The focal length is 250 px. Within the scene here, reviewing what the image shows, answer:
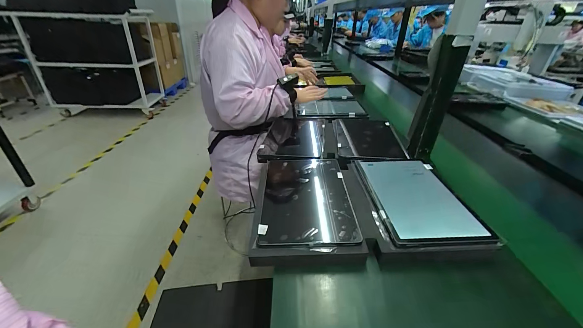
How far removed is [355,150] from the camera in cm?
65.9

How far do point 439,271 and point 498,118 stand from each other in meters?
1.146

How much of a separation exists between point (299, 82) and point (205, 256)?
1.025 m

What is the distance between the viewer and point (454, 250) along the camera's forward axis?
38.6cm

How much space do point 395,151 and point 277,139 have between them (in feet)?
1.267

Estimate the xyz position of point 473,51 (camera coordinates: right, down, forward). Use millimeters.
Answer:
(1663, -1026, 2264)

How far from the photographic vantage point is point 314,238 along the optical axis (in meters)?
0.396

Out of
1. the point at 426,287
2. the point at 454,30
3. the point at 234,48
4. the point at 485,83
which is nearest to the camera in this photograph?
the point at 426,287

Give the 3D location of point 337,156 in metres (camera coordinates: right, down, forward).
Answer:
(0.116, -0.020, 0.629)

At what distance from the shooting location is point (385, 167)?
22.78 inches

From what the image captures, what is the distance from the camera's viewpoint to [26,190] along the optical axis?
1.690 meters

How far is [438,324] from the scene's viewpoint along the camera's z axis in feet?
1.063

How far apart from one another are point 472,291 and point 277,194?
3.253 feet

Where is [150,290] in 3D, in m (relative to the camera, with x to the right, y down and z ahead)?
(-0.643, 0.577, 1.127)

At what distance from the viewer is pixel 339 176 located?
54.6cm

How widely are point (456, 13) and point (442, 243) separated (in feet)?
1.532

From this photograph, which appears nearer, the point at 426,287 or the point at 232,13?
the point at 426,287

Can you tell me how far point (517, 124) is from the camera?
1.115 m

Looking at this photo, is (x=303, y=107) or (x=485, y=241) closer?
(x=485, y=241)

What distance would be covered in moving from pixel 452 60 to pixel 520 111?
3.106 ft

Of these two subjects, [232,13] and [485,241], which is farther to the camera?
[232,13]

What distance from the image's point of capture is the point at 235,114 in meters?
0.771

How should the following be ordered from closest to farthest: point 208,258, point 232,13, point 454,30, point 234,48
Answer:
1. point 454,30
2. point 234,48
3. point 232,13
4. point 208,258
